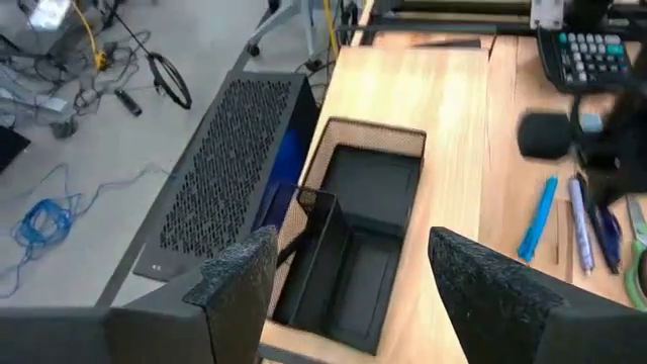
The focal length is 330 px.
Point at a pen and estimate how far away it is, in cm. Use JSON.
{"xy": [584, 248], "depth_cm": 42.0}
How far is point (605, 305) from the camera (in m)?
0.06
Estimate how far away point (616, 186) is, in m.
0.33
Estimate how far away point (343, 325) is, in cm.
30.2
